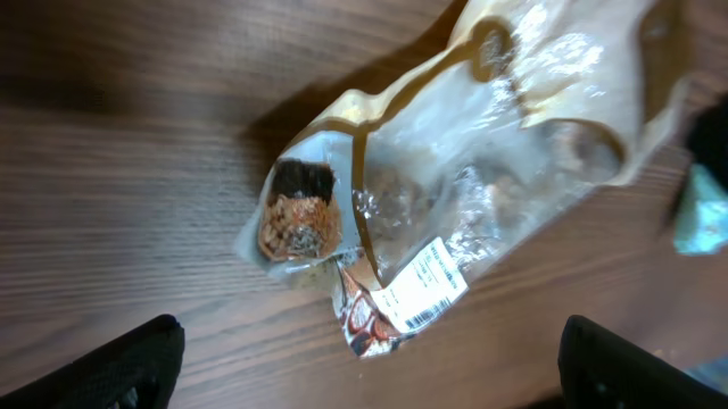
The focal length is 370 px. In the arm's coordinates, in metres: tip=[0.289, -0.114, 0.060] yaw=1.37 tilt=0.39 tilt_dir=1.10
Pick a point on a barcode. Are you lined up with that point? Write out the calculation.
Barcode: pixel (436, 310)
Going straight down, the gripper lands at: (322, 251)
Offset right in the picture ≈ 0.048 m
Offset up in the picture ≈ -0.043 m
Picture right, in the arm's axes = (cos(yaw), sin(yaw)) = (cos(1.37), sin(1.37)) = (0.199, 0.980)
Picture up, in the arm's axes = (-sin(yaw), cos(yaw)) = (-0.980, 0.199)
Move = offset right × picture right + offset up × picture up = 0.048 × (0.199, 0.980) + (-0.043) × (-0.980, 0.199) = (0.052, 0.038) m
Goal = tip + move = (0.289, -0.114) + (0.052, 0.038) = (0.341, -0.076) m
Length of the move = √(0.052² + 0.038²) = 0.064 m
Lined up (within 0.02 m)? 0.064 ≥ 0.02, so no
